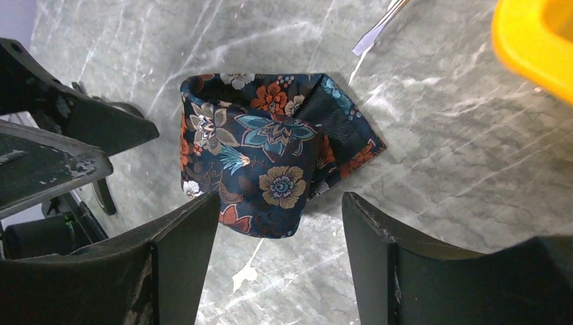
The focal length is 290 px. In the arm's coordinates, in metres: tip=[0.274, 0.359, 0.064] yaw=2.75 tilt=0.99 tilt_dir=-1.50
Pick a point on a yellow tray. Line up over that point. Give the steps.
Yellow tray: at (532, 25)
Going straight down, the gripper lands at: (292, 195)
Error right in the image ≈ 0.098 m
Error up in the image ≈ 0.059 m
Image right, in the arm's axes = (cos(yaw), sin(yaw)) = (cos(2.75), sin(2.75)) = (-0.924, 0.382)
Image up, in the arm's axes = (-sin(yaw), cos(yaw)) = (-0.382, -0.924)
Move = error right × image right + error up × image up = 0.098 × (-0.924, 0.382) + 0.059 × (-0.382, -0.924) = (-0.113, -0.017) m
New position = tip + move = (0.274, 0.359) + (-0.113, -0.017) = (0.161, 0.342) m
Distance to move = √((-0.113)² + (-0.017)²) = 0.114 m
Lined up before moving (within 0.02 m)? 0.114 ≥ 0.02, so no
